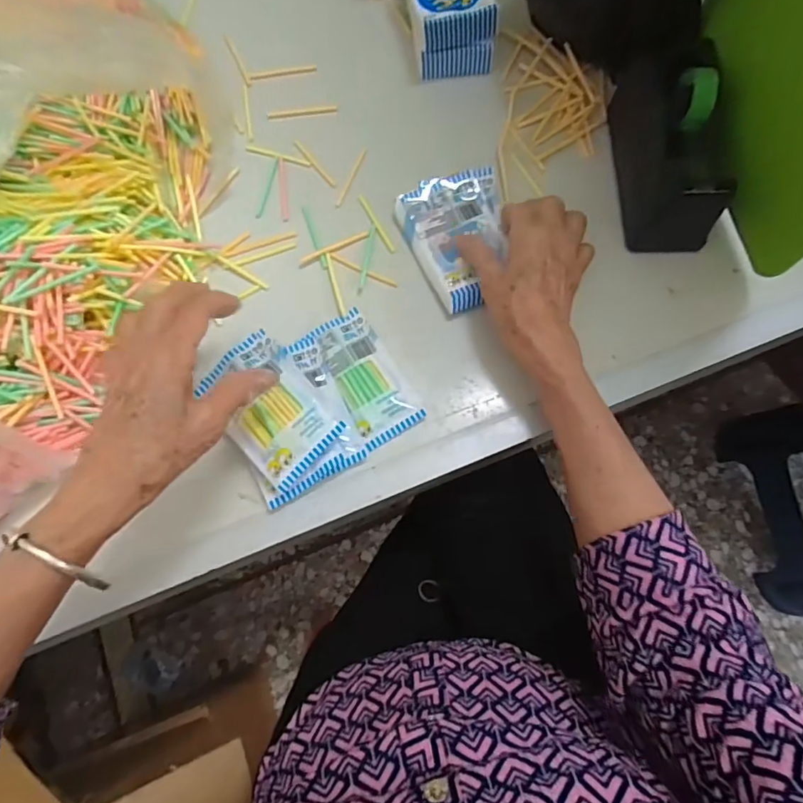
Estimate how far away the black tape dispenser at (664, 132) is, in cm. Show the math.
Edges: (661, 54), (687, 252)
Actual span ≈ 15.8 cm
Span in pixels = √((687 - 661)² + (252 - 54)²) = 200 px
Focal length ≈ 510 px
Distance from the camera = focal length · actual span / span in pixels = 510 · 15.8 / 200 = 40.3 cm
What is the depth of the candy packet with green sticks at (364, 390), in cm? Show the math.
Edges: (319, 325), (390, 441)
Actual span ≈ 10.3 cm
Span in pixels = √((390 - 319)² + (441 - 325)²) = 136 px
Distance from the camera = focal length · actual span / span in pixels = 510 · 10.3 / 136 = 38.6 cm
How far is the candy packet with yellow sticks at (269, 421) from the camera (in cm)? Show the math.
Edges: (225, 353), (315, 463)
Actual span ≈ 10.2 cm
Span in pixels = √((315 - 225)² + (463 - 353)²) = 142 px
Distance from the camera = focal length · actual span / span in pixels = 510 · 10.2 / 142 = 36.6 cm
